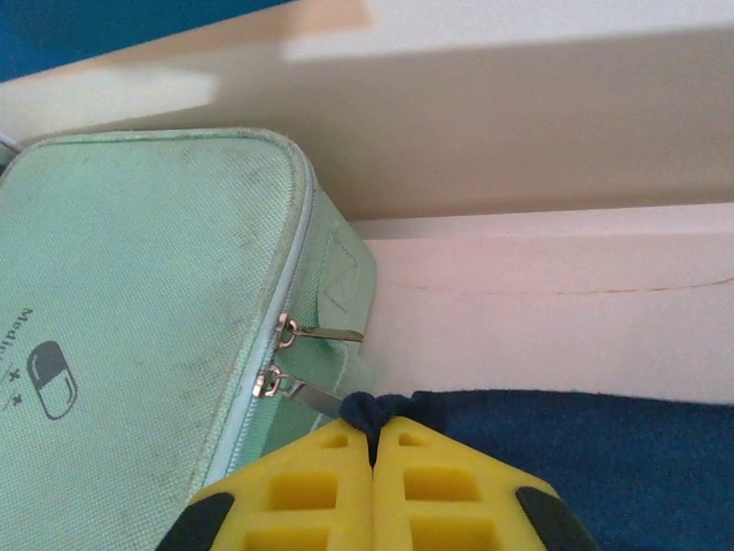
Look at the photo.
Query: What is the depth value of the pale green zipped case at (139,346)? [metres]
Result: 0.177 m.
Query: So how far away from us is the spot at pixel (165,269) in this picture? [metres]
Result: 0.186 m.
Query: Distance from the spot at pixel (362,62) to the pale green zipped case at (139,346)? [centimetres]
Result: 14.4 cm.
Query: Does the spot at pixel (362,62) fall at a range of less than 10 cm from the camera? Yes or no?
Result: No.
